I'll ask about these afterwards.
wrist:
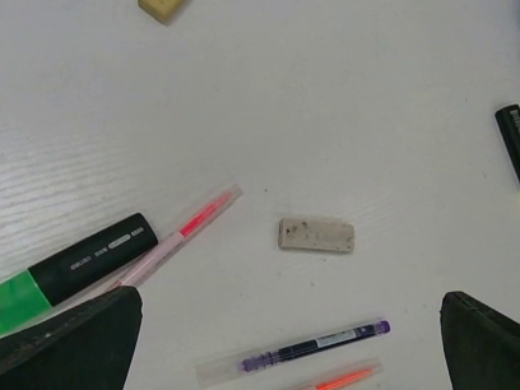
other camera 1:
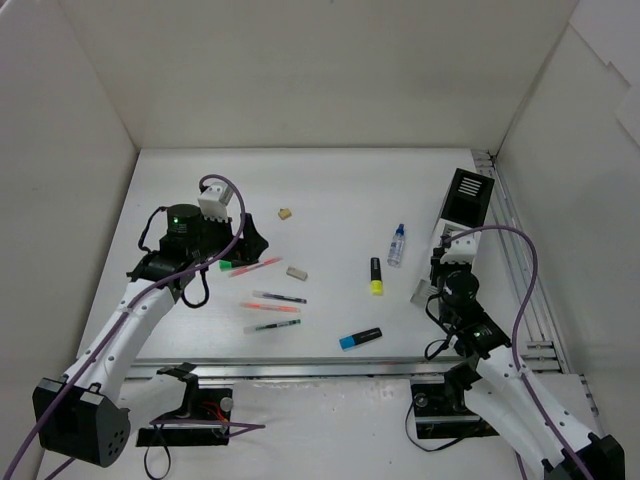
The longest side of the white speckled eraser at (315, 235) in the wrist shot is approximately 5.5 centimeters.
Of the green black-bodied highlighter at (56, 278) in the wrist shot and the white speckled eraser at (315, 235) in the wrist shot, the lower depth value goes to the green black-bodied highlighter.
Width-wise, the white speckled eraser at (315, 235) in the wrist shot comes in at 2.3 centimeters.
